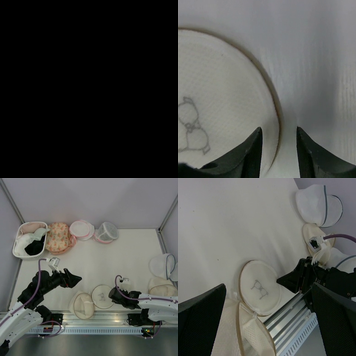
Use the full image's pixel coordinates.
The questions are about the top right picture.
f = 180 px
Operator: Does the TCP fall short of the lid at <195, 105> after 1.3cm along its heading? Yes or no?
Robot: yes
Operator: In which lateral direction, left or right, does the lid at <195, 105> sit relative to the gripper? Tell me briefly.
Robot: Relative to the gripper, the lid at <195, 105> is on the left.
